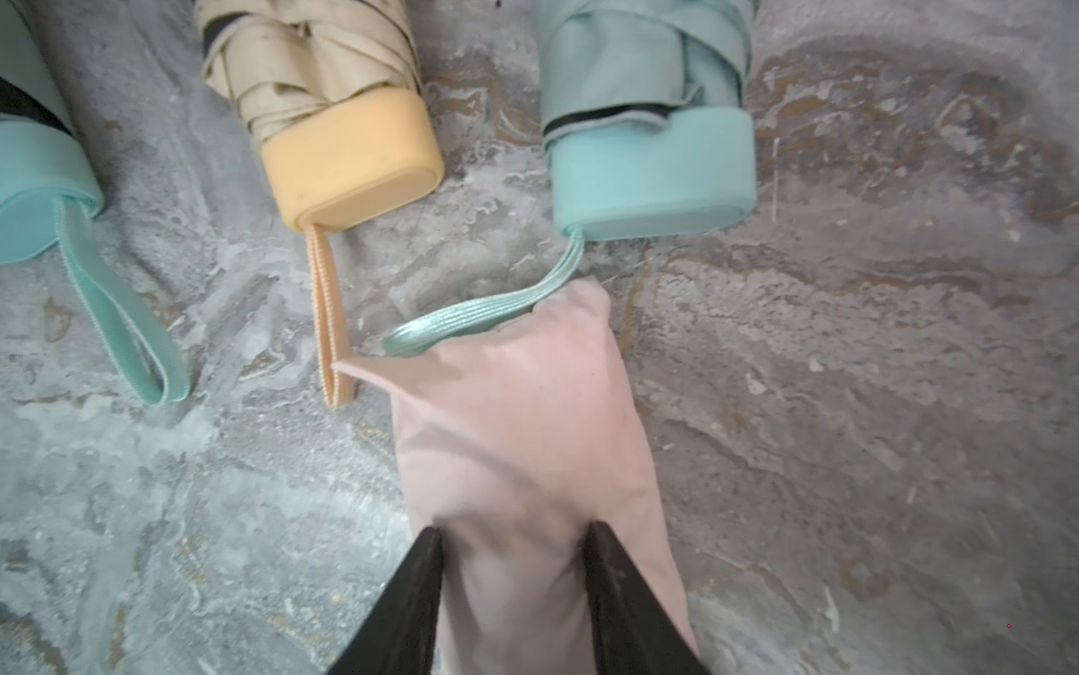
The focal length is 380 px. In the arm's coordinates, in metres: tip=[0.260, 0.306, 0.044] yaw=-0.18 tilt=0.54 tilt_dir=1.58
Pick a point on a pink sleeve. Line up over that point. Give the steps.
Pink sleeve: at (513, 421)
Where the gripper would land: (522, 548)
Gap right in the picture ≈ -0.002 m
Gap up in the picture ≈ 0.030 m
Picture right, in the arm's axes = (cos(yaw), sin(yaw)) = (cos(-0.18), sin(-0.18)) = (0.984, -0.179)
Picture up, in the arm's axes = (-sin(yaw), cos(yaw)) = (0.179, 0.984)
Move = gap right × picture right + gap up × picture up = -0.002 × (0.984, -0.179) + 0.030 × (0.179, 0.984) = (0.003, 0.030) m
Target = tip + move = (0.260, 0.306) + (0.003, 0.030) = (0.263, 0.336) m
Distance to move = √(0.003² + 0.030²) = 0.030 m
Lined up to begin with (within 0.02 m)? 0.030 ≥ 0.02, so no
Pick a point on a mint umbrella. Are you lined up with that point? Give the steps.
Mint umbrella: at (642, 117)
Where the gripper would land: (522, 548)
Gap right in the picture ≈ 0.030 m
Gap up in the picture ≈ 0.102 m
Picture right, in the arm's axes = (cos(yaw), sin(yaw)) = (cos(-0.18), sin(-0.18)) = (0.984, -0.179)
Picture up, in the arm's axes = (-sin(yaw), cos(yaw)) = (0.179, 0.984)
Move = gap right × picture right + gap up × picture up = 0.030 × (0.984, -0.179) + 0.102 × (0.179, 0.984) = (0.048, 0.095) m
Target = tip + move = (0.260, 0.306) + (0.048, 0.095) = (0.308, 0.401) m
Distance to move = √(0.048² + 0.095²) = 0.106 m
Lined up (within 0.02 m)? 0.106 ≥ 0.02, so no
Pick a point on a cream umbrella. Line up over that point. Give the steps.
Cream umbrella: at (326, 88)
Where the gripper would land: (522, 548)
Gap right in the picture ≈ -0.060 m
Gap up in the picture ≈ 0.118 m
Picture right, in the arm's axes = (cos(yaw), sin(yaw)) = (cos(-0.18), sin(-0.18)) = (0.984, -0.179)
Picture up, in the arm's axes = (-sin(yaw), cos(yaw)) = (0.179, 0.984)
Move = gap right × picture right + gap up × picture up = -0.060 × (0.984, -0.179) + 0.118 × (0.179, 0.984) = (-0.038, 0.127) m
Target = tip + move = (0.260, 0.306) + (-0.038, 0.127) = (0.222, 0.433) m
Distance to move = √((-0.038)² + 0.127²) = 0.133 m
Lined up to begin with (within 0.02 m)? 0.133 ≥ 0.02, so no
